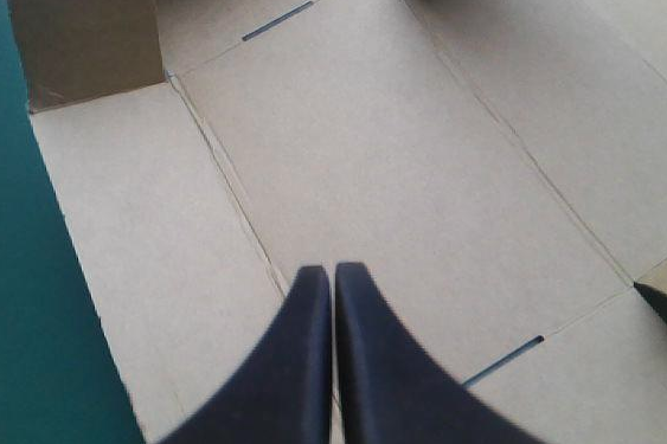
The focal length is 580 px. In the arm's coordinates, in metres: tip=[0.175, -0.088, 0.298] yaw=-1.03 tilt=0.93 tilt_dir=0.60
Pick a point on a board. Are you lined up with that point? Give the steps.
Board: pixel (401, 136)
Where the gripper would land, going straight down: (368, 442)
Offset right in the picture ≈ 0.035 m
Offset up in the picture ≈ 0.191 m
Picture right, in the arm's axes = (cos(yaw), sin(yaw)) = (cos(-1.03), sin(-1.03)) = (0.515, -0.857)
Picture up, in the arm's axes = (-sin(yaw), cos(yaw)) = (0.857, 0.515)
Move = offset right × picture right + offset up × picture up = 0.035 × (0.515, -0.857) + 0.191 × (0.857, 0.515) = (0.182, 0.068) m
Goal = tip + move = (0.175, -0.088) + (0.182, 0.068) = (0.357, -0.020) m
Distance to move = √(0.182² + 0.068²) = 0.194 m
Lined up (within 0.02 m)? 0.194 ≥ 0.02, so no
